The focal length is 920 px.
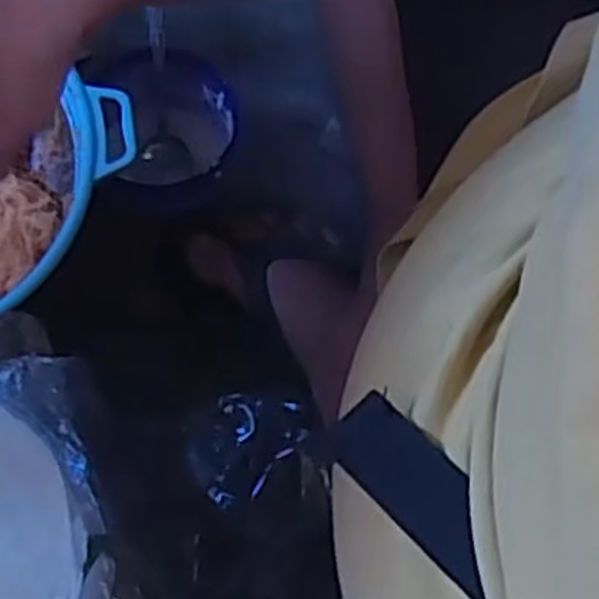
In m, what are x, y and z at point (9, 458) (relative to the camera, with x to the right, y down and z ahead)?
(-0.144, 0.079, 0.439)

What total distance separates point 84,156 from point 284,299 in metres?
0.155

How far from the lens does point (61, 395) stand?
0.464m

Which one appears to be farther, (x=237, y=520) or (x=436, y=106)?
(x=237, y=520)

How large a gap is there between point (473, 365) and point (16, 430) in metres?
0.256

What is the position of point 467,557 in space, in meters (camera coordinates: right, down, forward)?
(0.046, 0.072, 0.258)

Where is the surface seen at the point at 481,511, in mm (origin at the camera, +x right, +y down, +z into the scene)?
(49, 58, 255)

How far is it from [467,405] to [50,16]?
0.178 meters

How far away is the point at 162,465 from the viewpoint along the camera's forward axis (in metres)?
0.559

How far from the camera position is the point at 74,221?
1.799 ft

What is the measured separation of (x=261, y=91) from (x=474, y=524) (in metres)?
0.502

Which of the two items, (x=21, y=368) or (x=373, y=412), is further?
(x=21, y=368)

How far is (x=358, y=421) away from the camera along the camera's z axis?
282 mm

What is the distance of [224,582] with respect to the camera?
1.672ft

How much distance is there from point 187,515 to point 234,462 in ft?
0.140

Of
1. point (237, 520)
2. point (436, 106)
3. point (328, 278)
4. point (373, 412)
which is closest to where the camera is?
point (373, 412)

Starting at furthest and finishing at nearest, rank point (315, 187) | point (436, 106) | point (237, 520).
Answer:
point (315, 187)
point (237, 520)
point (436, 106)

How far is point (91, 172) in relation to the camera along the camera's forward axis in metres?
0.557

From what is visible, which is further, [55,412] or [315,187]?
[315,187]

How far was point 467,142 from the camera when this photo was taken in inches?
16.06

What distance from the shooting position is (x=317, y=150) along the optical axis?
27.56 inches

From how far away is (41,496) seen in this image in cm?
43.3

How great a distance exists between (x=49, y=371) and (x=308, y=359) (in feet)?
0.564
